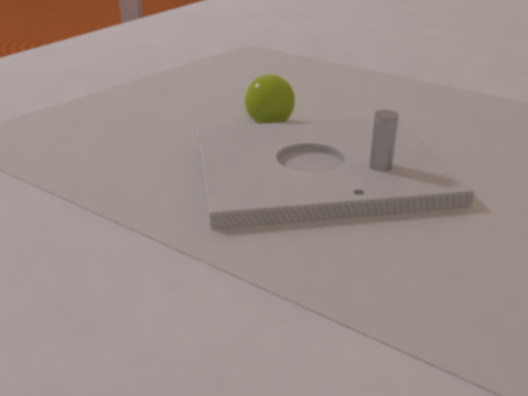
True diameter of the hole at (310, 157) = 0.046 m
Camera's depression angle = 29 degrees
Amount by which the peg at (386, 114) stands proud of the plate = 0.036 m
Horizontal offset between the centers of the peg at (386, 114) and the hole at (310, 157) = 0.047 m
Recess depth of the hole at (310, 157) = 0.006 m
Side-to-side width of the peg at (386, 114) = 0.015 m
